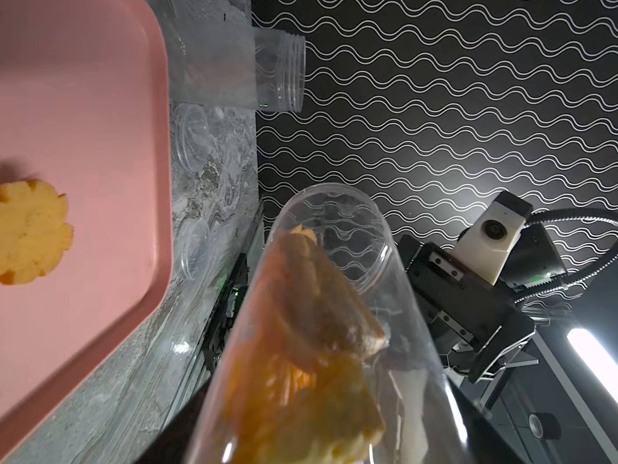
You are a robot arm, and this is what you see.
Distance of pixel (394, 215) from the lens? [inches]
about 28.5 in

Distance of pixel (201, 430) from the lens? [inches]
about 2.8 in

i need the depth for pixel (461, 121)
[inches]
about 23.7 in

Compute the depth of pixel (194, 419) in camera coordinates. [inches]
about 2.9 in

What's the distance between pixel (108, 282) and pixel (461, 121)? [inches]
about 25.9 in

If I'm looking through this camera, how far away is pixel (436, 250)? [inches]
about 12.5 in

camera to pixel (108, 282) distance pls
[inches]
about 8.7 in

